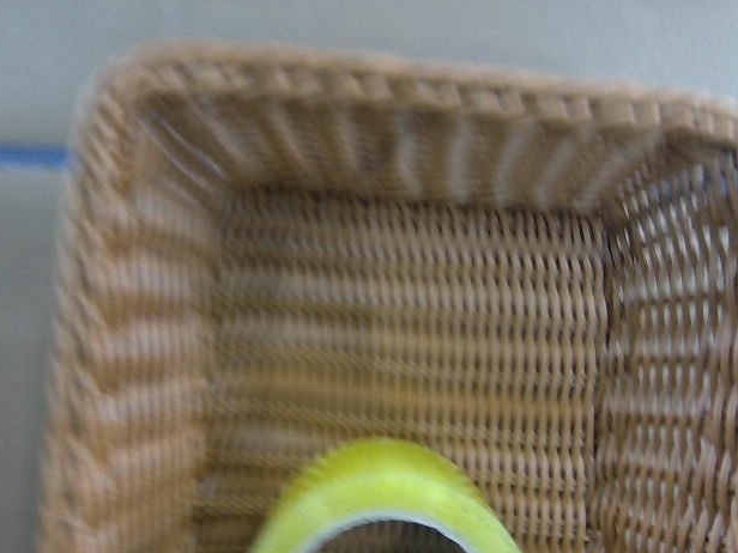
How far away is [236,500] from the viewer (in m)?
0.237

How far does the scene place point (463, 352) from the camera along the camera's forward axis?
0.802 feet

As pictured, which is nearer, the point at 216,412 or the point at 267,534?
the point at 267,534

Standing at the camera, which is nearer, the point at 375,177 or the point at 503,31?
the point at 375,177

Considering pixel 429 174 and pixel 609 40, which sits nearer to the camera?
pixel 429 174

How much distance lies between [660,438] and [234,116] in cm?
20.3

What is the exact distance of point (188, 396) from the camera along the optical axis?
0.773ft

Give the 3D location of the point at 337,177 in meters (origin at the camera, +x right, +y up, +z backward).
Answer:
(-0.013, 0.041, -0.233)

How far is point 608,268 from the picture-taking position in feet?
0.804

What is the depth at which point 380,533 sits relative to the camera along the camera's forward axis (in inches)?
9.41

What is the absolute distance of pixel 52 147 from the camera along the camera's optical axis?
0.248 metres

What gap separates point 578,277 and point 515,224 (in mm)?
36

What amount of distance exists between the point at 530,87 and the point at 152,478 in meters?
0.202

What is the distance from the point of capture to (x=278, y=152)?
219 mm

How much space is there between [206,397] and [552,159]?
172mm

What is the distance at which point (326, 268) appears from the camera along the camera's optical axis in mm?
245

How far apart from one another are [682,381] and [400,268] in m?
0.120

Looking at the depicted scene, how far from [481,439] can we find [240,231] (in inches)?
5.47

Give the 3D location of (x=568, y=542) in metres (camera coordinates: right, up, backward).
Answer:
(0.086, -0.115, -0.239)

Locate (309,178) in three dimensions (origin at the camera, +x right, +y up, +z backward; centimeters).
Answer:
(-2.5, 4.1, -23.6)

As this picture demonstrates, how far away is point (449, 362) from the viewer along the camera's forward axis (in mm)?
245
